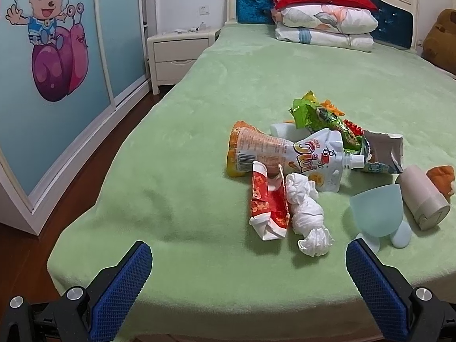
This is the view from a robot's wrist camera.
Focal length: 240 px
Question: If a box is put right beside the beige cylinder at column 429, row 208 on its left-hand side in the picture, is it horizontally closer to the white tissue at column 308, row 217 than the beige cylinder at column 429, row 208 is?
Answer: yes

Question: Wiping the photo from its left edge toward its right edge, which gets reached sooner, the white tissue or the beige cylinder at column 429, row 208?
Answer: the white tissue

